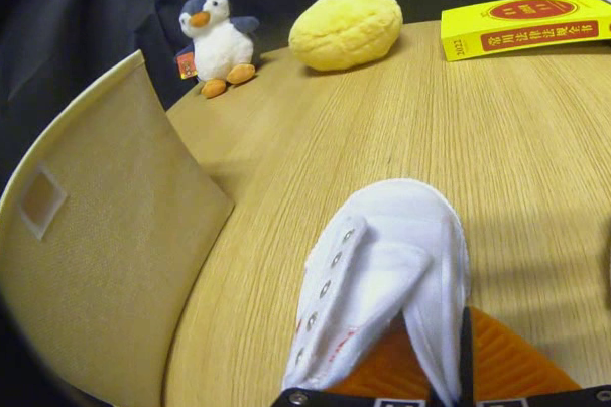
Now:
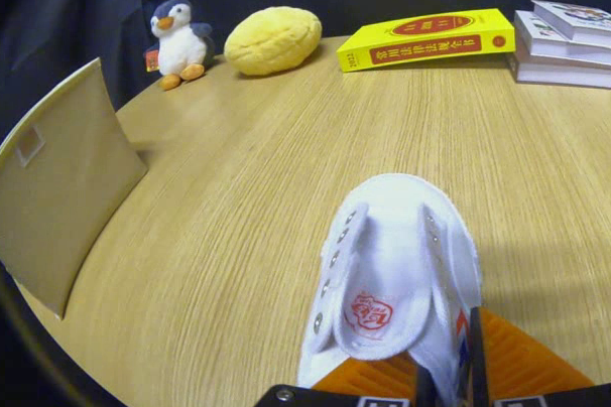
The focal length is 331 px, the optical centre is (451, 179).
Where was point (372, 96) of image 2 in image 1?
[507, 87]
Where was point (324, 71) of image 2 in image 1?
[421, 61]
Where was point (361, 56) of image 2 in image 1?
[470, 43]
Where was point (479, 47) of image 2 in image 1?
[596, 33]
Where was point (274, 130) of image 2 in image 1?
[408, 132]
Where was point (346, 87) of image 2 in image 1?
[464, 78]
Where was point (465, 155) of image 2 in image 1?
out of view
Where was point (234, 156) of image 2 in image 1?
[366, 169]
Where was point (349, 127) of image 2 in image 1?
[509, 124]
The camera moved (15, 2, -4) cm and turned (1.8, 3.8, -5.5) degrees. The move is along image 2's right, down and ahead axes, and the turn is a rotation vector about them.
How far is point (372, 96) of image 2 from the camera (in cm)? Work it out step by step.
Match in image 1: (507, 87)
Lens distortion: too large to triangulate
Depth ≈ 39.6 cm
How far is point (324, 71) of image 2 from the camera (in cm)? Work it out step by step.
Match in image 1: (421, 61)
Lens distortion: too large to triangulate
Depth ≈ 46.4 cm
